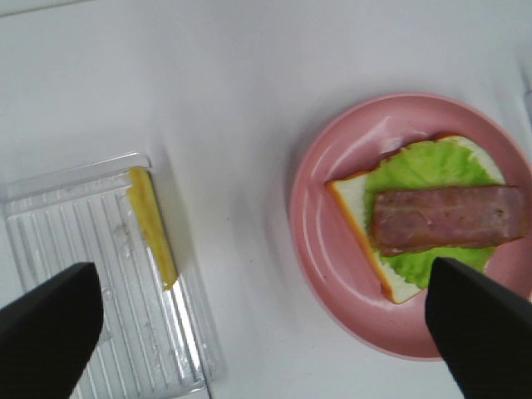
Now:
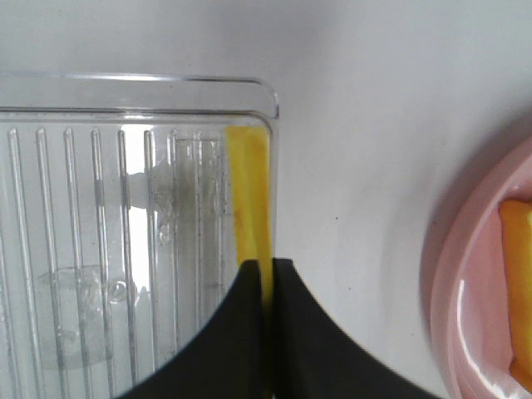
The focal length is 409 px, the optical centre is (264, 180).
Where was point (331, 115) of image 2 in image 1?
[204, 160]
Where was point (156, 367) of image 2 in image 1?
[140, 339]
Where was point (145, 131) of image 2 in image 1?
[101, 197]
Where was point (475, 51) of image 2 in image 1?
[277, 103]
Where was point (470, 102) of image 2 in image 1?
[285, 130]
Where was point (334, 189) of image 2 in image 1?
[220, 201]
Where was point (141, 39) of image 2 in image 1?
[89, 150]
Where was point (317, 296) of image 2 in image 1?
[230, 270]
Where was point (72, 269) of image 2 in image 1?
hidden
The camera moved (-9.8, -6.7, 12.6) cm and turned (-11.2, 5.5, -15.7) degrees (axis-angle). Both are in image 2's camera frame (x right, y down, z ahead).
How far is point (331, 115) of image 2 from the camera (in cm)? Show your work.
Match in image 1: (204, 160)
Lens distortion: small
With the camera's turn undone = (204, 160) rotated by (11.2, -5.5, 15.7) degrees = (180, 56)
Disparity in x = 180 - 331 = -151 px
Pixels from centre = 180 - 264 = -84 px
Depth = (focal length × move right - pixels from centre × move ahead) / disparity = (409 × (-9.8) - (-84) × 12.6) / (-151) = (-4008.2 - (-1058.4)) / (-151) = -2949.8 / (-151) = 19.5 cm
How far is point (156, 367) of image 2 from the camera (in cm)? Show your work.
Match in image 1: (140, 339)
Lens distortion: small
With the camera's turn undone = (140, 339) rotated by (11.2, -5.5, 15.7) degrees = (75, 214)
Disparity in y = 214 - 367 = -153 px
Pixels from centre = 214 - 180 = 34 px
Depth = (focal length × move down - pixels from centre × move ahead) / disparity = (409 × (-6.7) - 34 × 12.6) / (-153) = (-2740.3 - 428.4) / (-153) = -3168.7 / (-153) = 20.7 cm
